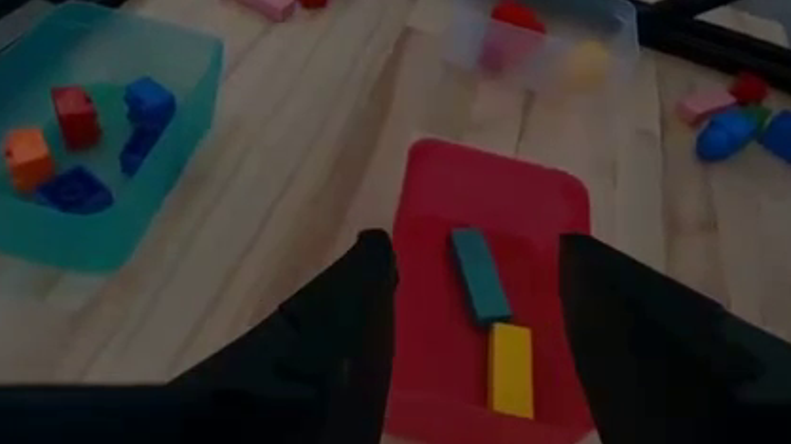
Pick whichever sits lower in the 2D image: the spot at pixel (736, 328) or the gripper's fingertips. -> In the 2D image, the spot at pixel (736, 328) appears lower than the gripper's fingertips.
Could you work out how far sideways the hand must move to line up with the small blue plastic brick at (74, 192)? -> 0.235 m left, approximately.
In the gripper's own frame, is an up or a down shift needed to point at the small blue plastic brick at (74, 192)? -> You'd move down.
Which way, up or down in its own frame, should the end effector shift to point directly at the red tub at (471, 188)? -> You'd move down.
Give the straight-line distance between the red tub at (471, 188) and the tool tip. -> About 0.335 m from the red tub.
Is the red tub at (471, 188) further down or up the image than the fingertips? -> In the image, the red tub at (471, 188) appears further up.
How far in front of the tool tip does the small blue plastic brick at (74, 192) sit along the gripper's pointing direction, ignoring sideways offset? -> 0.260 m more.
